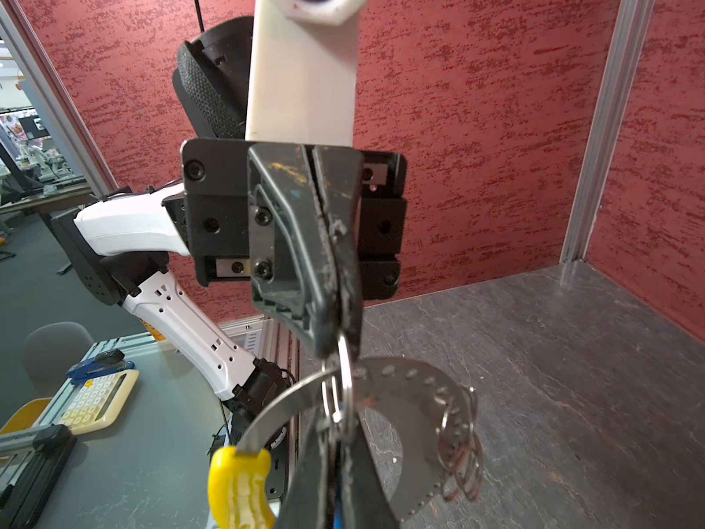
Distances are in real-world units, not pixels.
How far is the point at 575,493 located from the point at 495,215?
50.7 cm

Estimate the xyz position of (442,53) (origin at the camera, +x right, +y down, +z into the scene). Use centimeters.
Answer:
(16.1, -36.0, 54.6)

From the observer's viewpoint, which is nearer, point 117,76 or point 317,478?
point 317,478

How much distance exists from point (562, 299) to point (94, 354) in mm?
1151

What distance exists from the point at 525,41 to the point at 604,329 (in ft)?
1.72

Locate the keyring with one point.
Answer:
[424,402]

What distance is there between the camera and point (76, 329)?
2.758 feet

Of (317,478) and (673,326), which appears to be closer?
(317,478)

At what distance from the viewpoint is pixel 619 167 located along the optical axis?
2.167 feet

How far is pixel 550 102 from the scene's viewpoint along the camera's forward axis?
624mm

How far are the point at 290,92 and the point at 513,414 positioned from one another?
557 millimetres

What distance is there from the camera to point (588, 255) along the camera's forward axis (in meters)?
0.79

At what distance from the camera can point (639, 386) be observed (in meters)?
0.52

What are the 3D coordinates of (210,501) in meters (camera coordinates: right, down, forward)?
(-0.053, 0.082, 0.108)

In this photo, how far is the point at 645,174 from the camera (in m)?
0.61

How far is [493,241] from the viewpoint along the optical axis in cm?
77.5

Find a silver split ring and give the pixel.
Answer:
[343,366]

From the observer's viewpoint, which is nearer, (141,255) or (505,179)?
(141,255)

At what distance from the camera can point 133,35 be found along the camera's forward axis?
45.7 cm
